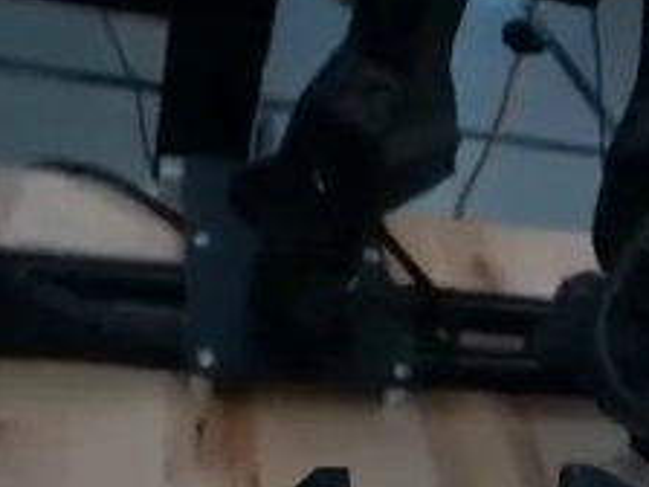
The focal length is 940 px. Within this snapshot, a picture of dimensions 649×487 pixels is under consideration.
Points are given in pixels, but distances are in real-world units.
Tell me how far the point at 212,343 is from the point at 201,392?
28mm

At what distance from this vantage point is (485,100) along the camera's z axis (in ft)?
9.47

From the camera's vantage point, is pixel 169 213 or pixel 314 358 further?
pixel 169 213

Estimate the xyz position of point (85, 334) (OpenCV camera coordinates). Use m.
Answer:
(-0.125, 0.048, 0.498)

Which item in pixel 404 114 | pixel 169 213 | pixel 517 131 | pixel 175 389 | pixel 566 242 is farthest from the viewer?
pixel 517 131

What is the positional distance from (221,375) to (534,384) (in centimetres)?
19.0

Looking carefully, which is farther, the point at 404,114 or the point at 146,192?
the point at 146,192

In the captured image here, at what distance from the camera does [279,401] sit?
0.50 meters

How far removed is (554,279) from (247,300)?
0.809 ft

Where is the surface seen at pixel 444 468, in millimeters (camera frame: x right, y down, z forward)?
(64, 118, 486)

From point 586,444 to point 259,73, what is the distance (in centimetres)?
51.7

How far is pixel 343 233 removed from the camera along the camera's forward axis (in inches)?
18.25

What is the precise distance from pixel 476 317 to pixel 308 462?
0.16 metres

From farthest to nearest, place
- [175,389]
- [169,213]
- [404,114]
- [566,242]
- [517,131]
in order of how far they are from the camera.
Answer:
[517,131]
[566,242]
[169,213]
[175,389]
[404,114]

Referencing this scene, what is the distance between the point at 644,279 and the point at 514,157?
2310 millimetres

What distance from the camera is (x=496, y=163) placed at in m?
2.56

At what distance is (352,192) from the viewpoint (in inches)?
17.56

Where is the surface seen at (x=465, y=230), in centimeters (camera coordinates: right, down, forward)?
(10.3, -0.9, 68.8)

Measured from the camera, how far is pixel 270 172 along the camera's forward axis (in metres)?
0.47

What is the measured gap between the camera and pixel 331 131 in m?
0.44

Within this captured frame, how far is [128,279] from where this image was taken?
1.769ft

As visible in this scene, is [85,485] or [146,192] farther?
[146,192]

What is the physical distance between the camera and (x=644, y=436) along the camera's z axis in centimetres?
37.7
